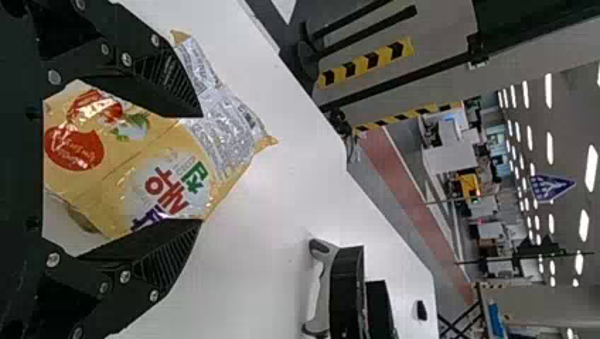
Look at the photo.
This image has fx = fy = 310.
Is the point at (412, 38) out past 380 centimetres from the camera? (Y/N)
N
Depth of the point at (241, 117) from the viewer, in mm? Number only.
372
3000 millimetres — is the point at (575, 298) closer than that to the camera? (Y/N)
N
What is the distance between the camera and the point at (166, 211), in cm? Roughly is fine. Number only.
28
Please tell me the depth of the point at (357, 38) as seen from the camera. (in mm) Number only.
2160
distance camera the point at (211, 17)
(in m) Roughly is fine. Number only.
0.47
